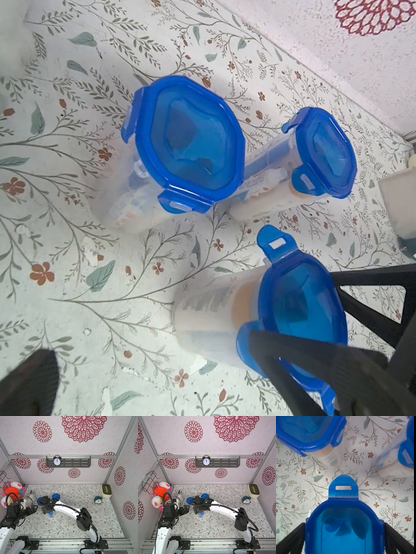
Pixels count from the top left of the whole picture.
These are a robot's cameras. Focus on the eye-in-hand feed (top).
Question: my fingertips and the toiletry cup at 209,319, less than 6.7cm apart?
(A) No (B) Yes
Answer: A

